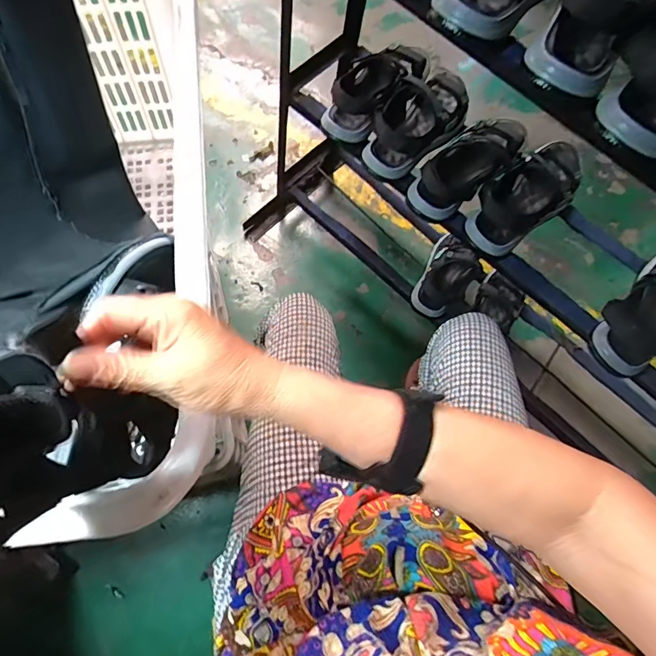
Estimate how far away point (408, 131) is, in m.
0.767
